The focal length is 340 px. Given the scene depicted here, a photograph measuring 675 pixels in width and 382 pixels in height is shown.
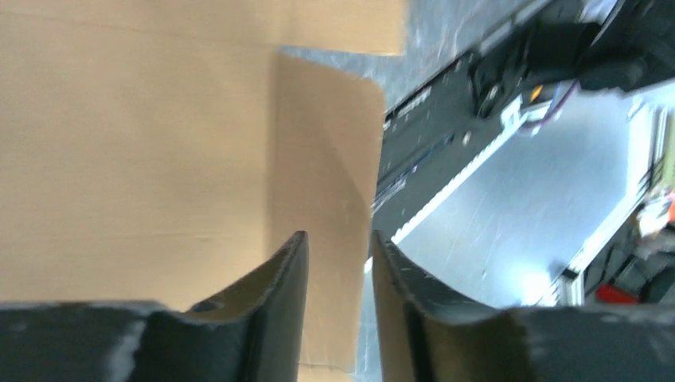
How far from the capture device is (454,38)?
33.6 centimetres

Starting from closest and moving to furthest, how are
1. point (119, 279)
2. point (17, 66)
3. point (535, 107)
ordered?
point (17, 66) → point (119, 279) → point (535, 107)

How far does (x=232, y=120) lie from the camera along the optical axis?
0.246m

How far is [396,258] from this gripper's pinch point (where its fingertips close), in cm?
4.7

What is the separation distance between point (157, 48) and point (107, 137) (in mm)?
64

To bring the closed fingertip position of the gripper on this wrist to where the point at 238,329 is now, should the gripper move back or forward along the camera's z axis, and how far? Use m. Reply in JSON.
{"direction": "back", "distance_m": 0.093}

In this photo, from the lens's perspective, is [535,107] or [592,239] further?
[592,239]

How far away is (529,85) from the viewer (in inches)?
15.82

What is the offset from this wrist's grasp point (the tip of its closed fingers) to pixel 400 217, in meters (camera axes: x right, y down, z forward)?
(0.064, 0.009, 0.222)

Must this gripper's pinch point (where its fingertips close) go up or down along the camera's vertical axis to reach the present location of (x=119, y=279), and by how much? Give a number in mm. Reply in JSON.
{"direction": "down", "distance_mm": 43}

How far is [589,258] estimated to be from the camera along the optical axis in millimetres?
730

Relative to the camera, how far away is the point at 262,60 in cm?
24.4

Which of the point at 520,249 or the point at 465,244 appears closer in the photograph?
the point at 465,244

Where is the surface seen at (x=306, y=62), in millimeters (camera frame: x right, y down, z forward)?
(-28, -98, 259)

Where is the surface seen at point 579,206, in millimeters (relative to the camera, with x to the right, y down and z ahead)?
(428, 26, 616)

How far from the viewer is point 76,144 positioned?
8.06 inches

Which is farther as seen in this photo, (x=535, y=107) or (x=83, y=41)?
(x=535, y=107)

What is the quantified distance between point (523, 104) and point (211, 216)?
38.5cm

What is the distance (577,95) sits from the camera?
19.35 inches

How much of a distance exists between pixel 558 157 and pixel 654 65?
0.245 m

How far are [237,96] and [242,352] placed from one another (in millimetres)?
215

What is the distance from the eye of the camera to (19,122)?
18.8 centimetres

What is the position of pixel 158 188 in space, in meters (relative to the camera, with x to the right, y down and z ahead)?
(-0.128, -0.003, 0.236)

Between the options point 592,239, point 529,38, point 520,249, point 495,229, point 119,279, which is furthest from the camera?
point 592,239

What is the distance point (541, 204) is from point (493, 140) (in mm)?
196

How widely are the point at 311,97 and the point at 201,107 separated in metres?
0.077

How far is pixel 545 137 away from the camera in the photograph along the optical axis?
480 millimetres
